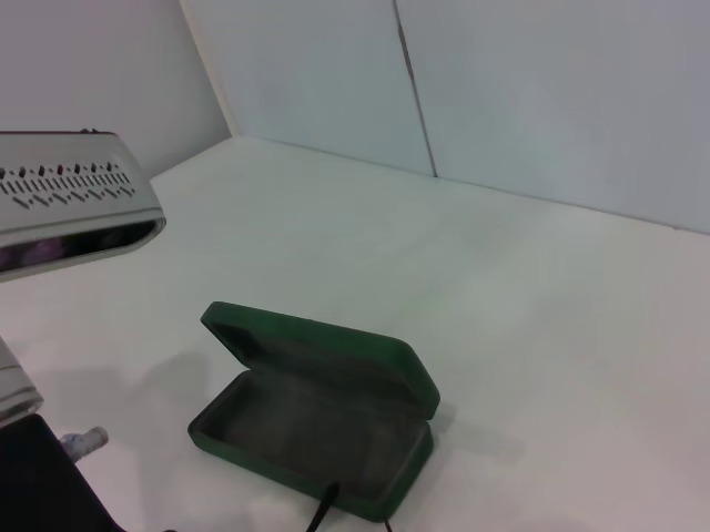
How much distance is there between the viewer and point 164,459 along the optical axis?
463 millimetres

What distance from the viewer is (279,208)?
752mm

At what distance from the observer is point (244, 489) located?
424 millimetres

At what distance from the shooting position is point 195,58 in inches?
37.53

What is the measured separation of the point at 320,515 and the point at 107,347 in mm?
301

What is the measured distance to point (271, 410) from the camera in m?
0.46

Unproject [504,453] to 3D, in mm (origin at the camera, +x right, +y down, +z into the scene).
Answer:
(83, 108, 395)

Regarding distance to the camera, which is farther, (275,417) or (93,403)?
(93,403)

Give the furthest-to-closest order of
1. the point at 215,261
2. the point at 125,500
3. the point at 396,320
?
the point at 215,261
the point at 396,320
the point at 125,500

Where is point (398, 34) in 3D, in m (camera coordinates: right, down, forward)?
(0.034, -0.218, 0.630)

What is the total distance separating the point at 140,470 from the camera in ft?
1.51

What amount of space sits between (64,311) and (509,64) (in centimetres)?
48.0

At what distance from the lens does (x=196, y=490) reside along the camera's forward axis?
0.43m

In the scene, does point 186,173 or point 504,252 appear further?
point 186,173

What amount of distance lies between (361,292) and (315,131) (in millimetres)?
330

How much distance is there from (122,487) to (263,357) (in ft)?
0.41

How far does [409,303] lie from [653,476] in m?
0.23

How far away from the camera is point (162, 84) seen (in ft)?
3.04

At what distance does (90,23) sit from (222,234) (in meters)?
0.34

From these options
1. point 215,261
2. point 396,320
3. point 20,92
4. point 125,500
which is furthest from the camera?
point 20,92

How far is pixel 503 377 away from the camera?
446 mm

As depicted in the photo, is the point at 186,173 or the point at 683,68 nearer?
the point at 683,68

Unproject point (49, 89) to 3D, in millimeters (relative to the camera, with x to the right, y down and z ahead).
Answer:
(-378, -217, 819)
